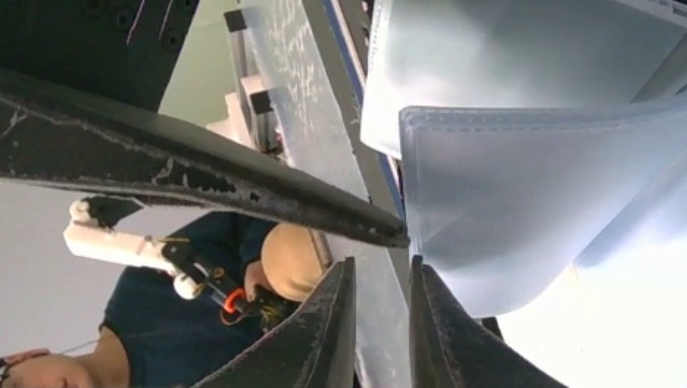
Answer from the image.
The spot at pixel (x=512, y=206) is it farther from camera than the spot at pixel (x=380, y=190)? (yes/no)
No
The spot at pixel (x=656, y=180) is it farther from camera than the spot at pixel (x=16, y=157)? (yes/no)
Yes
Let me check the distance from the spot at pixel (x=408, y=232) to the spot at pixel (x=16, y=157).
0.068 metres
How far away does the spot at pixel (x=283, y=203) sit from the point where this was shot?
0.112 metres
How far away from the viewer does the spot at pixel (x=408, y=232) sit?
0.122 metres
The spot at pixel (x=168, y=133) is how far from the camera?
0.112 metres
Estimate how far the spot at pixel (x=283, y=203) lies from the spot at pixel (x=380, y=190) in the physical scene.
0.270 metres
